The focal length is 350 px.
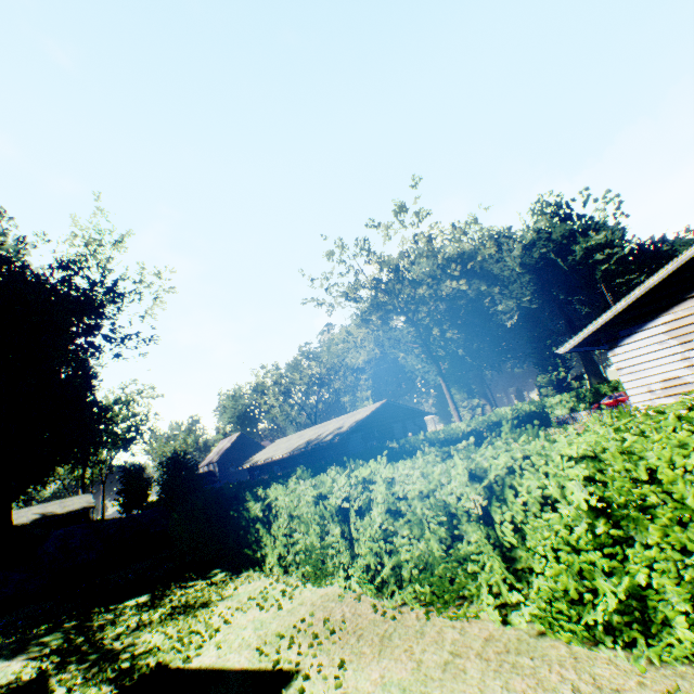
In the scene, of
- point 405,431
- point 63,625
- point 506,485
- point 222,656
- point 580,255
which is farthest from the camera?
point 580,255

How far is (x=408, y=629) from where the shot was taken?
537 centimetres

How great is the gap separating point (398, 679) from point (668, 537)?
140 inches

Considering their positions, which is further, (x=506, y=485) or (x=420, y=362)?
(x=420, y=362)

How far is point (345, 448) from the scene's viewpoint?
2795 centimetres

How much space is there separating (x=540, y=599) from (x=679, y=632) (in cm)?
127

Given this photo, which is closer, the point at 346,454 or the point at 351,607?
the point at 351,607

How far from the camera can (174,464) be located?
71.6 feet

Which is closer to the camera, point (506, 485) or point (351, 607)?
point (506, 485)

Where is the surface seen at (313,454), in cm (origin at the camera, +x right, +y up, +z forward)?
(-299, -975, 3134)

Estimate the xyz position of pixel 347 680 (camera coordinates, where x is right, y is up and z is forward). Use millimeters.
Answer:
(7, -4399, 4578)

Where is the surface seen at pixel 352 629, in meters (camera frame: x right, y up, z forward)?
(0.10, -4.72, 5.80)

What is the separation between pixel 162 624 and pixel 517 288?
203 feet

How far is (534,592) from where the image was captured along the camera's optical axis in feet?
14.2

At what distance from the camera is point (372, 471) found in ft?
29.8

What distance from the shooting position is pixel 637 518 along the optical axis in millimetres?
3846

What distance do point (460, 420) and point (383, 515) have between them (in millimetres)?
32755

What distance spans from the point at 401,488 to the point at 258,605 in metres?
4.75

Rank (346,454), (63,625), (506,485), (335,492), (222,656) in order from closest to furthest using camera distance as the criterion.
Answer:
1. (506,485)
2. (222,656)
3. (335,492)
4. (63,625)
5. (346,454)

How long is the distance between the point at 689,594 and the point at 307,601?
21.4ft

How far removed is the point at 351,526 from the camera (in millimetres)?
7684

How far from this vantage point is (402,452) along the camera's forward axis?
20.8 m

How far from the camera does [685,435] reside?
12.4 ft
